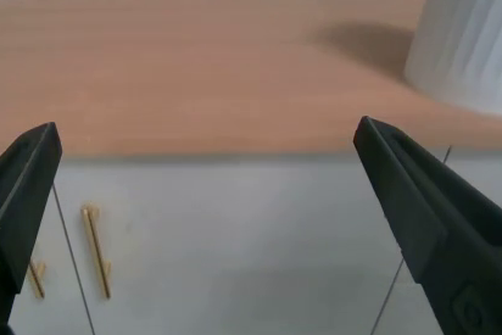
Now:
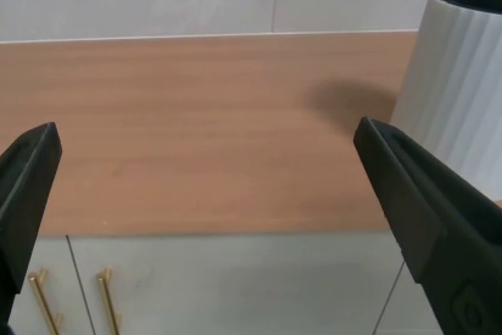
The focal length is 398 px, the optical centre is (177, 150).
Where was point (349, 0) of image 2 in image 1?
out of view
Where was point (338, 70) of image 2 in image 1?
[348, 15]
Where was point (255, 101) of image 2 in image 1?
[259, 39]
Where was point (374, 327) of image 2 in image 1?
[392, 279]
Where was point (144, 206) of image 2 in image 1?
[134, 126]
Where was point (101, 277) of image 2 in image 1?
[86, 213]
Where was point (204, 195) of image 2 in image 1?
[203, 116]
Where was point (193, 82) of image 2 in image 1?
[191, 25]
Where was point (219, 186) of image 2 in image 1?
[221, 109]
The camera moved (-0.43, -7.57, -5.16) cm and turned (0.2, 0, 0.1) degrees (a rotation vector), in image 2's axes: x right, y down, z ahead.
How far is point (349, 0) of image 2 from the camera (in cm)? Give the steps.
Same point in image 1: out of view, so can't triangulate
Estimated depth ≈ 84.3 cm
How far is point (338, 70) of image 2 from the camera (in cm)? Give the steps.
Same point in image 1: (348, 15)
Lens distortion: small
With the camera's turn undone = (348, 15) rotated by (-0.2, 0, -0.1) degrees = (348, 16)
Shift in y = 16 − 70 = -54 px
Pixels from centre = 16 − 150 = -134 px
Depth = (focal length × move down − pixels from centre × move ahead) ÷ shift = (398 × (-7.57) − (-134) × (-5.16)) ÷ (-54) = (-3012.86 − 691.44) ÷ (-54) = -3704.3 ÷ (-54) = 68.6 cm
